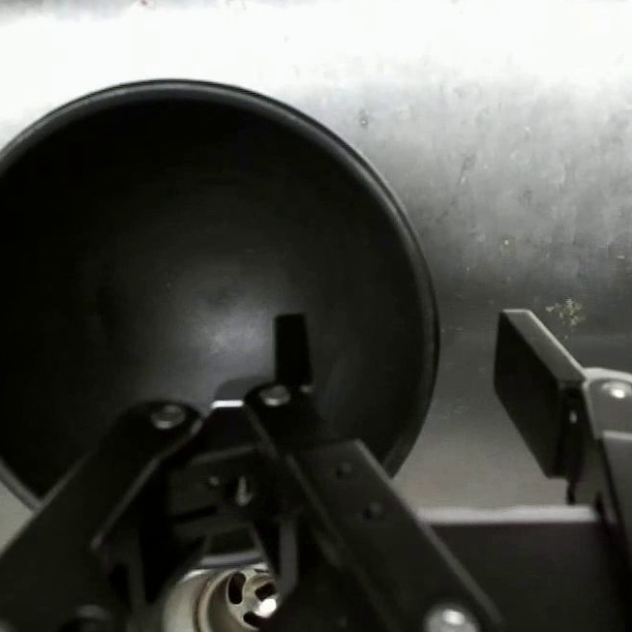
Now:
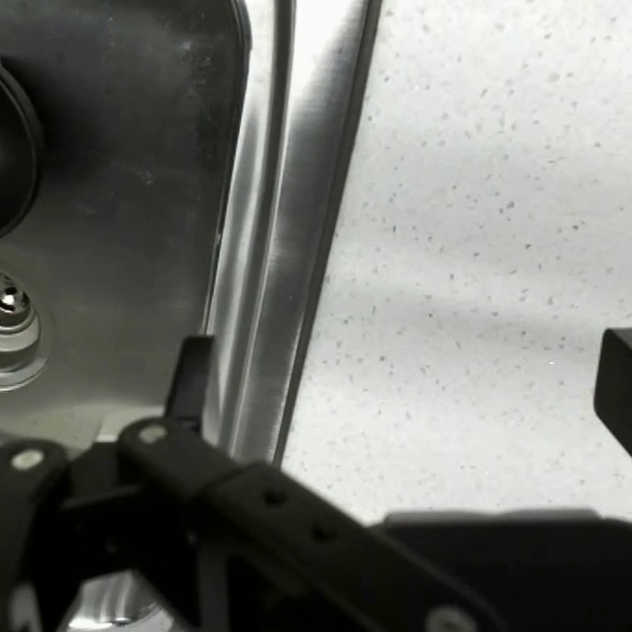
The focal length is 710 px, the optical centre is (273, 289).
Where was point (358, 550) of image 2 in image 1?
on the gripper
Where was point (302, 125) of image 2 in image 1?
out of view
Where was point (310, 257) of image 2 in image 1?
out of view
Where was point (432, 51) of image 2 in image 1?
out of view
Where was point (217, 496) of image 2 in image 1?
on the gripper
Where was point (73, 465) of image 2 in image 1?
on the gripper
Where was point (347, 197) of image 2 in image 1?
out of view
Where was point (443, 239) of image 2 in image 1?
out of view
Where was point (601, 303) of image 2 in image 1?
out of view
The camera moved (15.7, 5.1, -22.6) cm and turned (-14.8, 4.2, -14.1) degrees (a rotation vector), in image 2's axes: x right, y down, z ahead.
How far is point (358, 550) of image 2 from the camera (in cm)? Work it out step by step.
Same point in image 1: it moves with the camera, so can't triangulate
Estimated depth ~ 8.1 cm
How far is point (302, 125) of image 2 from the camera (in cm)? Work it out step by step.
Same point in image 1: out of view, so can't triangulate
Estimated depth ~ 30.8 cm
